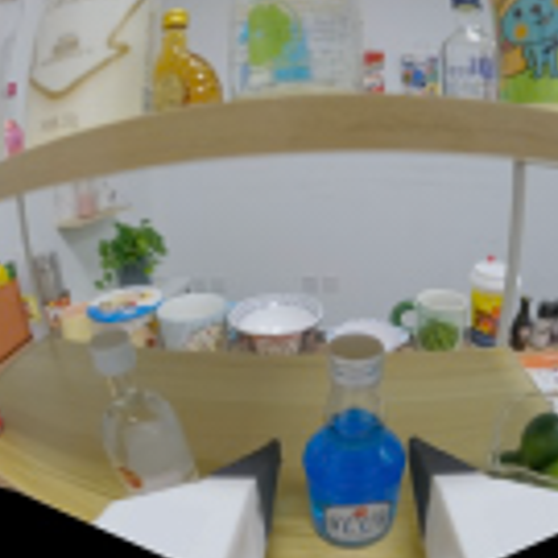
**Question:** I want to know how far point (254,357) is from the camera. [centimeters]
**Answer:** 30.2 cm.

**Question:** closer one? point (109,332) / point (535,51)
**Answer:** Point (535,51).

**Question:** Give me the depth of point (493,163). [centimeters]
**Answer:** 165.4 cm.

**Question:** Need depth of point (320,456) from the camera. [centimeters]
**Answer:** 12.2 cm.

**Question:** So how far away from us is point (204,361) in this picture (centimeters)?
**Answer:** 29.9 cm.

**Question:** Could you check if point (390,498) is closer to the camera than 20 cm?
**Answer:** Yes.

